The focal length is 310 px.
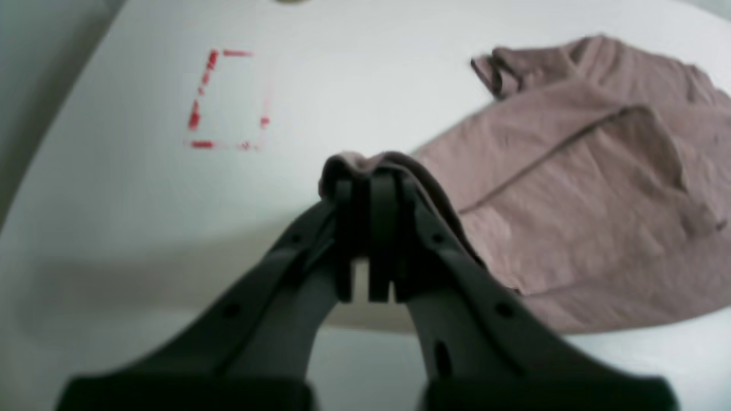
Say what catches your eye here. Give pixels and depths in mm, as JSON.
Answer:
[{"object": "t-shirt", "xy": [571, 188], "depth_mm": 316}, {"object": "table", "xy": [342, 85], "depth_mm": 370}, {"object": "red tape rectangle", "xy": [229, 100], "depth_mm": 349}]

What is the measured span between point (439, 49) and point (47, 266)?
0.474 metres

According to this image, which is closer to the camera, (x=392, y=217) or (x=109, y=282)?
(x=392, y=217)

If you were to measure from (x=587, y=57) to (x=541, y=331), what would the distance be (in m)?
0.491

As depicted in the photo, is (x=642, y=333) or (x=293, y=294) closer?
(x=293, y=294)

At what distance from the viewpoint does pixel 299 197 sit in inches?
11.61

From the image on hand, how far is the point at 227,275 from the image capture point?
0.258 meters

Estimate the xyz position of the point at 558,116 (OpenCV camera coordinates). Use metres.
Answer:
(0.222, -0.109, 0.366)

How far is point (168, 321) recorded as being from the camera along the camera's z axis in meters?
0.240

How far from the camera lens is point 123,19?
16.48 inches

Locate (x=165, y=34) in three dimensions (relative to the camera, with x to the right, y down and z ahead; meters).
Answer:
(-0.270, -0.229, 0.403)

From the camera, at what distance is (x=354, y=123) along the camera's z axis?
343 mm

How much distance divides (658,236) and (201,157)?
0.452m

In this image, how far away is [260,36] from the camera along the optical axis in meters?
0.407

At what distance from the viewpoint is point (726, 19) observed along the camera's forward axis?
479 millimetres

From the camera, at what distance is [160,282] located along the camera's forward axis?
25.3cm

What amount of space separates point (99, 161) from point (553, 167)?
1.522 feet

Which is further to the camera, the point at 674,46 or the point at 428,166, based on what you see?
the point at 674,46
